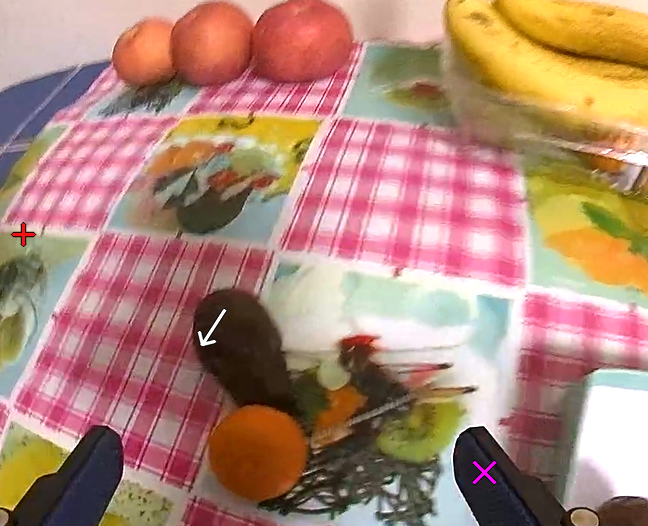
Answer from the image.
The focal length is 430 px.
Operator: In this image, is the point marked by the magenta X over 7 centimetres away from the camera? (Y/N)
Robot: Y.
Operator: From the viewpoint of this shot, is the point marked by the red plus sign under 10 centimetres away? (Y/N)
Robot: N.
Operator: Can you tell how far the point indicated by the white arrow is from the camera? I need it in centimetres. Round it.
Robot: Approx. 17 centimetres.
